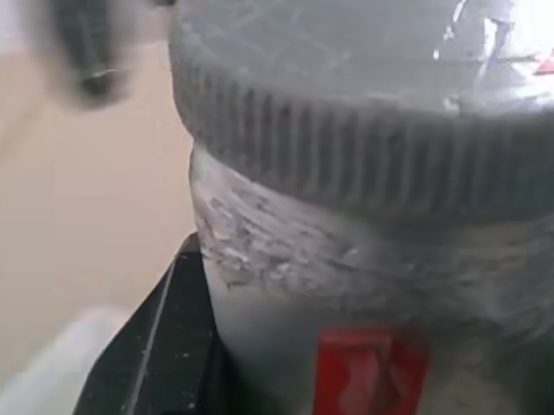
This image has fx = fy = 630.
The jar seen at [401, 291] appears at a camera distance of 5.3 cm.
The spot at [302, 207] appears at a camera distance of 5.3 cm.
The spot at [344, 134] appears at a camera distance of 5.0 cm.
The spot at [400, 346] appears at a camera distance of 5.5 cm.
